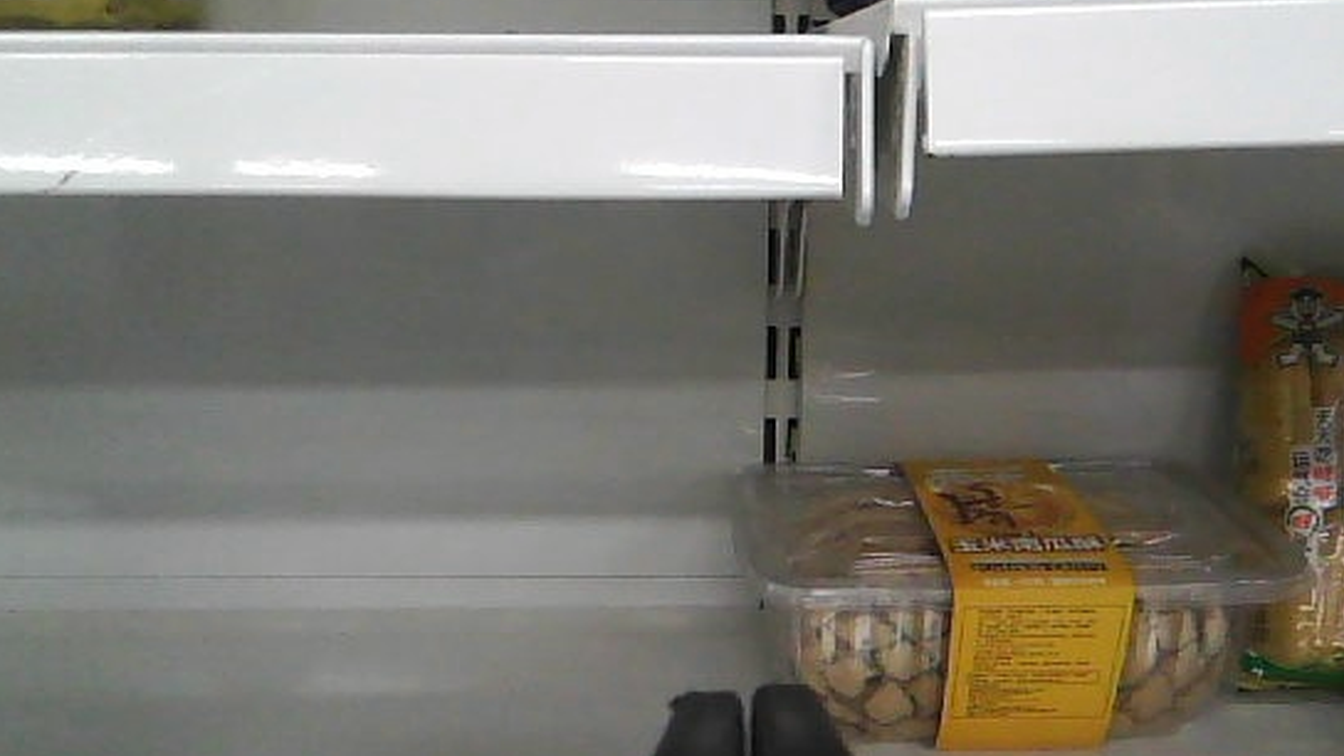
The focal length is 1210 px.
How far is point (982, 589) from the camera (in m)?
0.50
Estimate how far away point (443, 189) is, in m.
0.25
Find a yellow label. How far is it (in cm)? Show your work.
Location: (1021, 601)
Endpoints: (952, 610), (1136, 589)
Size in pixels = sqrt((1136 - 952)^2 + (610 - 589)^2) = 185 px
Physical size ≈ 7.6 cm
Depth = focal length * physical size / size in pixels = 1210 * 7.6 / 185 = 49.7 cm
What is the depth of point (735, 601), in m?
0.68
